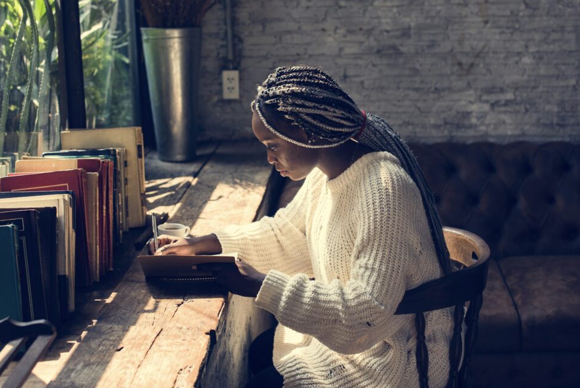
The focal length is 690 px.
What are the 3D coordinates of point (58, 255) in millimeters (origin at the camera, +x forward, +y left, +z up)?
(1560, 525, -139)

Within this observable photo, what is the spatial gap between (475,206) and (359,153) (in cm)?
148

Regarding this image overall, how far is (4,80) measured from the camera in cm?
206

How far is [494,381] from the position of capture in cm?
268

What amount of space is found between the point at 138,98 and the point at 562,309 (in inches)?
90.0

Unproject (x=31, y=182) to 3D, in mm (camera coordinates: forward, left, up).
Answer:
(1705, 642, 29)

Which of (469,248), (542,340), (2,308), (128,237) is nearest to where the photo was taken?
(2,308)

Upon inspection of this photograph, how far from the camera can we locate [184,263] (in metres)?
1.63

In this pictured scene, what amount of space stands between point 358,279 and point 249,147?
221 cm

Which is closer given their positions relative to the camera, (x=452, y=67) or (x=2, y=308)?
(x=2, y=308)

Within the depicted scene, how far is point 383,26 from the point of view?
3548mm

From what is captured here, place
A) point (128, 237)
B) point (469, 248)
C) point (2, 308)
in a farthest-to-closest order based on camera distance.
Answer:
point (128, 237)
point (469, 248)
point (2, 308)

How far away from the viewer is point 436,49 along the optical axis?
3560 mm

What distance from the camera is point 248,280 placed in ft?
5.13

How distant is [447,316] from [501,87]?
7.26 feet

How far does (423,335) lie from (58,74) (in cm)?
164

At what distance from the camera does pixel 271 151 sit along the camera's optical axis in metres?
1.69

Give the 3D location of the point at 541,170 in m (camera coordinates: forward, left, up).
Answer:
(3.03, -1.11, 0.11)

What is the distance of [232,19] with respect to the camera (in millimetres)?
3571

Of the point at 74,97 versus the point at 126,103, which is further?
the point at 126,103

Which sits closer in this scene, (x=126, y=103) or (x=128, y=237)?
(x=128, y=237)

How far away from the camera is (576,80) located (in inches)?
140

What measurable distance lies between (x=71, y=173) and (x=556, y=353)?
6.45 ft
